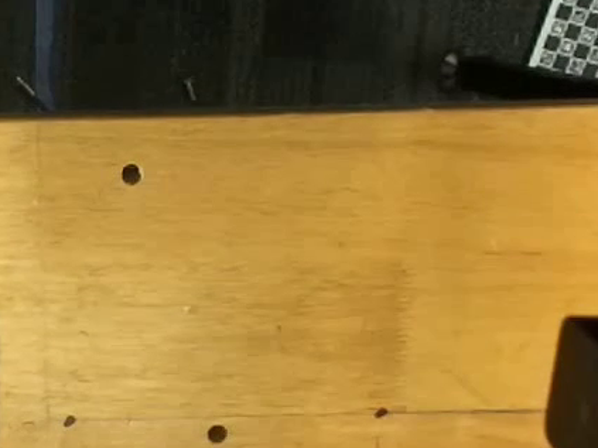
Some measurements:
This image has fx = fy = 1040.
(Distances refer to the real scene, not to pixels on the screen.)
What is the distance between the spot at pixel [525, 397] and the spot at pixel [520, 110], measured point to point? About 136 mm
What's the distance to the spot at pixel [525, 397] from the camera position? About 521 mm
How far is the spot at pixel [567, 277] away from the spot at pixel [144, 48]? About 863 mm
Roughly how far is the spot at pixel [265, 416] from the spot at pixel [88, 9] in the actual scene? About 866 mm
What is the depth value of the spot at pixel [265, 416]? About 497 mm
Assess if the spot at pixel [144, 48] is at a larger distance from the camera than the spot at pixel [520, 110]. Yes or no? Yes
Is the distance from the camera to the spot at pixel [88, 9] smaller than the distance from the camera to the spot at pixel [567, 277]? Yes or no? No
